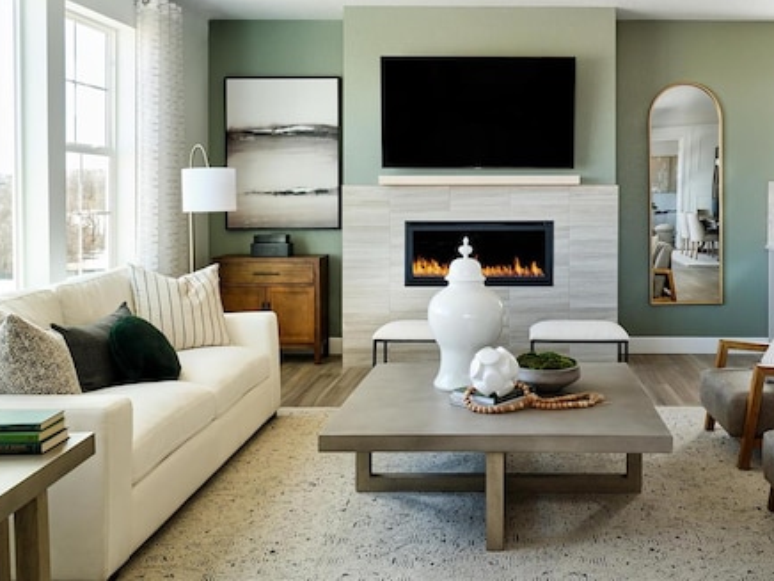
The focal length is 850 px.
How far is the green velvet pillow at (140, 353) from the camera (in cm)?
353.3
